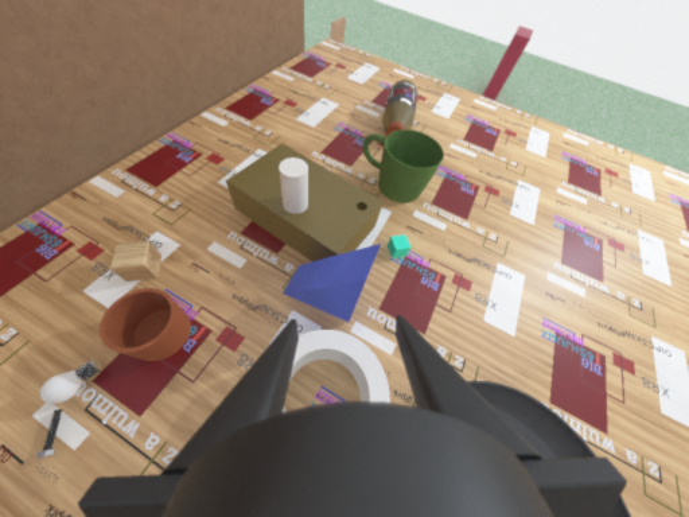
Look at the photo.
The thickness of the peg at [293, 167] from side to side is 30 mm.
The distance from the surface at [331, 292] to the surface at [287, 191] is 121 mm.
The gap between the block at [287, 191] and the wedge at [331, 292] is 5 mm.
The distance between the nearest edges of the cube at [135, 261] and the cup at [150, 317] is 37 mm.
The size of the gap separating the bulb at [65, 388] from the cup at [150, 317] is 23 mm.
